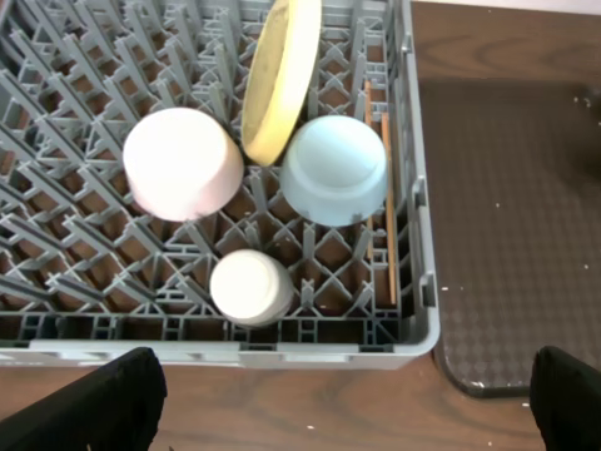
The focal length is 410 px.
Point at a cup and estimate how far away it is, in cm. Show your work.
Position in the image: (183, 160)
Opposite edges: (128, 181), (236, 145)
Apparent size = sqrt((236 - 128)^2 + (181 - 145)^2) = 114 px
Physical size: about 10.7 cm
Distance from the camera = focal length * physical size / apparent size = 410 * 10.7 / 114 = 38.5 cm
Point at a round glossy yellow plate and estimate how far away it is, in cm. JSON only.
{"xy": [286, 51], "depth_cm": 33.9}
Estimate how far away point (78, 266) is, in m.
0.42
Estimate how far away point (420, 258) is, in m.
0.38
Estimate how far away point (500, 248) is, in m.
0.48
